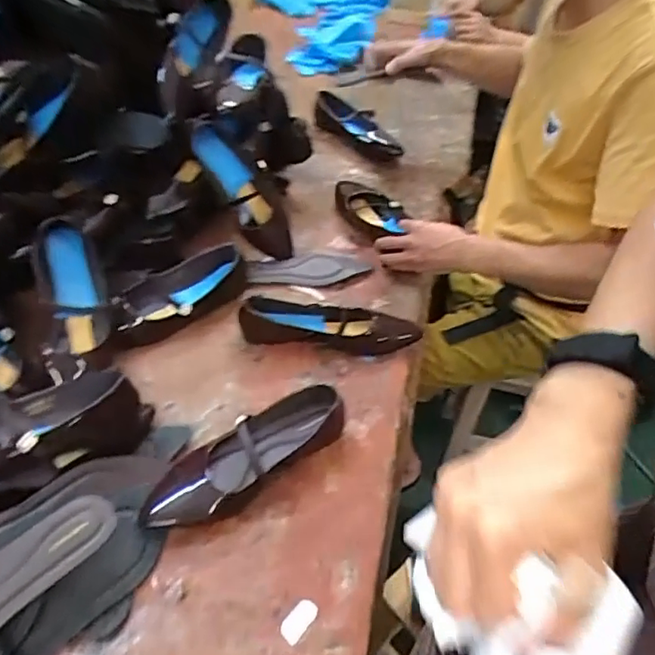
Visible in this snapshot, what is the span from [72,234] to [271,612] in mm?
532

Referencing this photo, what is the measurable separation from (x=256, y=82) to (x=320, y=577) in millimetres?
757

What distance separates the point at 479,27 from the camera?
1.57 metres

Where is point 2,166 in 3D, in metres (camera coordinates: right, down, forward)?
(-0.435, -0.216, 0.750)

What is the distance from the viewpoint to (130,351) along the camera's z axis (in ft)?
2.60

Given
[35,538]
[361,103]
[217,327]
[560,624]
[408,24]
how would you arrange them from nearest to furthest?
[560,624], [35,538], [217,327], [361,103], [408,24]

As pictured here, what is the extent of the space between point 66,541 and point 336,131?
3.094 ft

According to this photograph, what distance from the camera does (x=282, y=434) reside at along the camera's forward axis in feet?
2.27

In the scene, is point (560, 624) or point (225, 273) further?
point (225, 273)

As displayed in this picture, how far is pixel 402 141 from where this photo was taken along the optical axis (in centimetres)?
118.8

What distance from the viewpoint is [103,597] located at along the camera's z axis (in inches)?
21.78

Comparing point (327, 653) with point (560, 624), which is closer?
point (560, 624)

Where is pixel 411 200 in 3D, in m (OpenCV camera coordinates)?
(0.171, -0.257, 1.133)

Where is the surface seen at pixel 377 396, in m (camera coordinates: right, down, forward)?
(0.069, 0.097, 0.784)

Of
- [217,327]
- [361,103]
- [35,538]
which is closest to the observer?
[35,538]

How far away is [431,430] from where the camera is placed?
5.111 feet

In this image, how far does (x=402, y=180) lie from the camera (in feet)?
3.73

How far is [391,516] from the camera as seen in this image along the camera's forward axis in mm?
670

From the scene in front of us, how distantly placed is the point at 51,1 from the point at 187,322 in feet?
1.53

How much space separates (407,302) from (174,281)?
36.7 cm

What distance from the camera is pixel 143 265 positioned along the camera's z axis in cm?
89.0

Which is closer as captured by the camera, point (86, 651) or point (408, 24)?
point (86, 651)

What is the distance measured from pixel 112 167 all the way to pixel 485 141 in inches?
39.81
